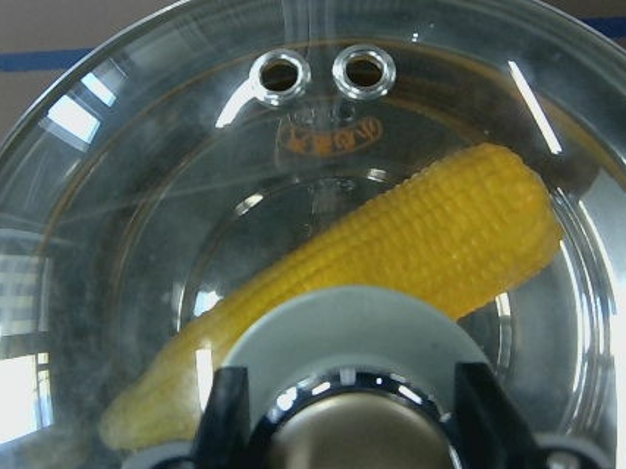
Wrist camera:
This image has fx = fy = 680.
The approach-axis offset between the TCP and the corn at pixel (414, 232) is 7.0 cm.
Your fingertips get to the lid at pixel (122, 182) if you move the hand 7.2 cm left, 4.2 cm up and 7.4 cm forward.
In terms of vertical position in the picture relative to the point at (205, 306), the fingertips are further down.
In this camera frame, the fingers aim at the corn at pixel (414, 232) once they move up.
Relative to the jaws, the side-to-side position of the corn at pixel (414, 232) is 2.6 cm right.
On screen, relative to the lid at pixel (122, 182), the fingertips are lower.
